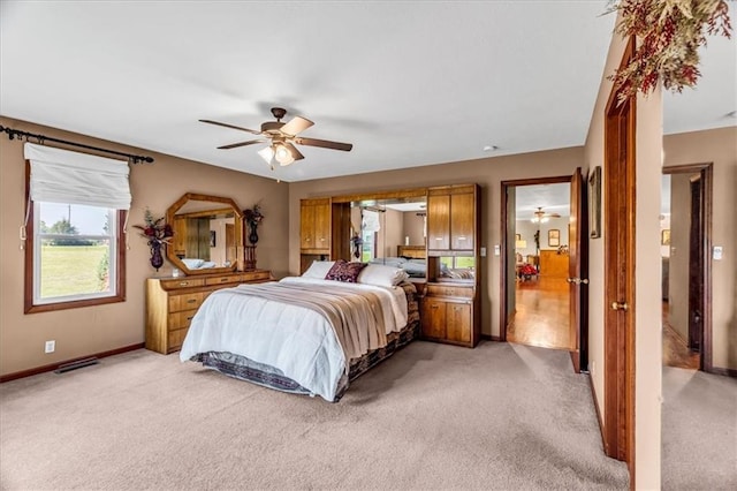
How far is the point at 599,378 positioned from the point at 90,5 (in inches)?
152

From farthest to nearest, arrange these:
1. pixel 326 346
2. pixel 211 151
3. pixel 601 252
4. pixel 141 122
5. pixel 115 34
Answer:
pixel 211 151
pixel 141 122
pixel 326 346
pixel 601 252
pixel 115 34

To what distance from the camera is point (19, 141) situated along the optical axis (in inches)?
138

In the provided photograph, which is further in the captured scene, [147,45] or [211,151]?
[211,151]

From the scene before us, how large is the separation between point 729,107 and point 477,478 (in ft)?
6.62

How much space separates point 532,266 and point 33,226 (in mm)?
11462

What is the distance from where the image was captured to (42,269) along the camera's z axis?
3.69 meters

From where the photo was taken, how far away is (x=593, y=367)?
303 cm

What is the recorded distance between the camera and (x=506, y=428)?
99.4 inches

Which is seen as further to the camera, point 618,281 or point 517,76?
point 517,76

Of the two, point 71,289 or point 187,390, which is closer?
point 187,390

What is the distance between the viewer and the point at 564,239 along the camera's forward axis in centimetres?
1224

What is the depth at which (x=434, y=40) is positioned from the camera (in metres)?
2.10

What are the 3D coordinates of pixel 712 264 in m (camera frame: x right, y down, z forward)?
(0.92, 0.05, 0.96)

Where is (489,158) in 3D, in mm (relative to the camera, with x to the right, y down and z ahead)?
(1640, -1173, 4848)

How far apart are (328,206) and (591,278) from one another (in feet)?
12.6

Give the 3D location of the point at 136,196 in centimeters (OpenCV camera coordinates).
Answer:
(-284, -60, 439)

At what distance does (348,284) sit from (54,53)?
10.9ft

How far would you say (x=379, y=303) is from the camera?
3.87 meters

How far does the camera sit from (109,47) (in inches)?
86.7

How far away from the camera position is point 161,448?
7.48ft

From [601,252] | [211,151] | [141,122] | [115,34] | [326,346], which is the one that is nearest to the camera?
[115,34]

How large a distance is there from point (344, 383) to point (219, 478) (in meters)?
1.20
